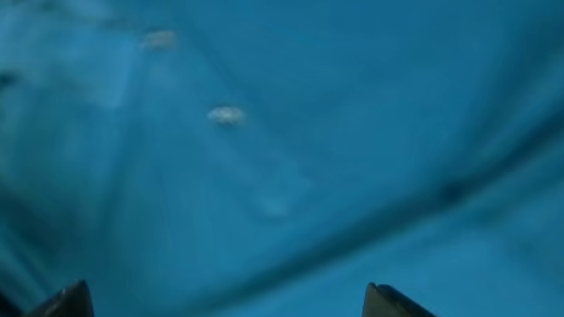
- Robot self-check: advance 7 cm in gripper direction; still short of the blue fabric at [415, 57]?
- yes
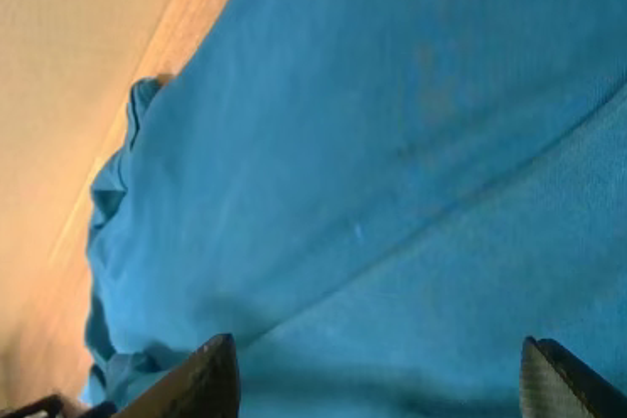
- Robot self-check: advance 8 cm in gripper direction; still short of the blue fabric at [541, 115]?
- yes
